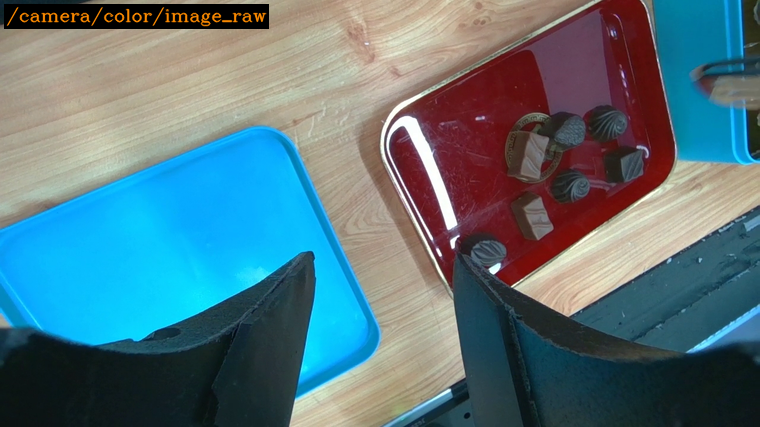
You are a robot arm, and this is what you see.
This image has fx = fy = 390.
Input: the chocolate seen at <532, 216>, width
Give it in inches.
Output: 1.0 in wide.
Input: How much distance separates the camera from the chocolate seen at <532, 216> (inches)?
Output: 11.9 in or so.
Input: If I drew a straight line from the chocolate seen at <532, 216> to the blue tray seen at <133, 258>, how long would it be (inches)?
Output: About 11.0 in apart.
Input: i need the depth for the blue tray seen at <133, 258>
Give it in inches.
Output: 9.3 in or so.
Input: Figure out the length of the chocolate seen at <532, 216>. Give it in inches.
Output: Maybe 1.5 in.
